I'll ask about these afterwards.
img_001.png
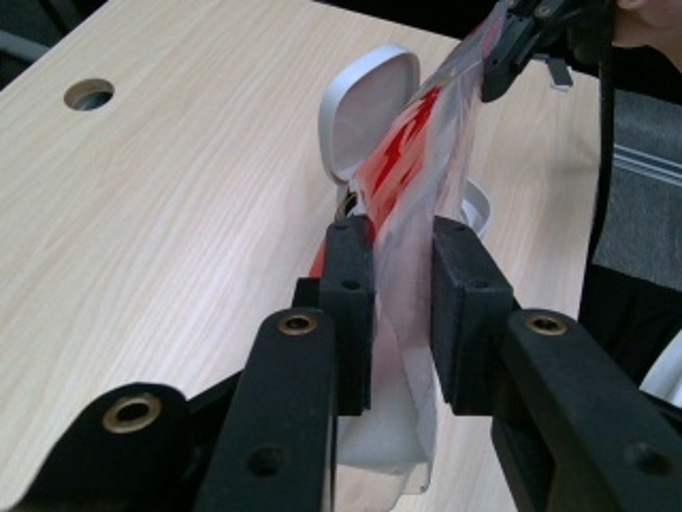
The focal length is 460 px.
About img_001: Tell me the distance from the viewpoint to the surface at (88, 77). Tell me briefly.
About 19.8 inches.
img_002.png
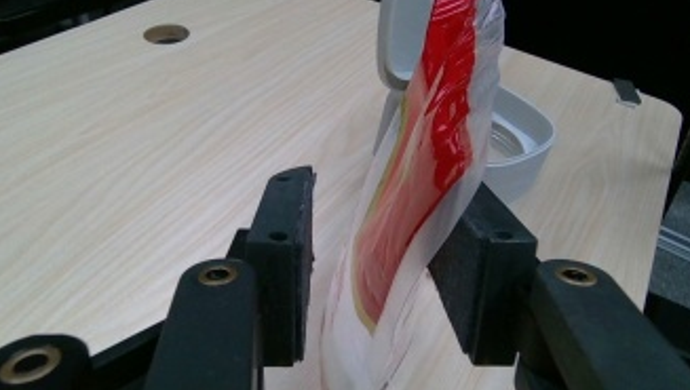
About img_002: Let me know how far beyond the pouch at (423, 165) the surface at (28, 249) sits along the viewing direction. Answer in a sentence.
The surface at (28, 249) is farther by 8.3 inches.
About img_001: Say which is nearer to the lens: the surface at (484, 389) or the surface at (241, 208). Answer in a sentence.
The nearer one is the surface at (484, 389).
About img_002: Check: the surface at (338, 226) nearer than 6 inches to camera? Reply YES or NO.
NO
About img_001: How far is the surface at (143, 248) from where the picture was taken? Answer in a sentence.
The depth is 15.6 inches.
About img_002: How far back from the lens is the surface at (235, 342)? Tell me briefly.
About 2.4 inches from the camera.
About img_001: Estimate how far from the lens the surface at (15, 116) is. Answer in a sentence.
It's 18.7 inches away.
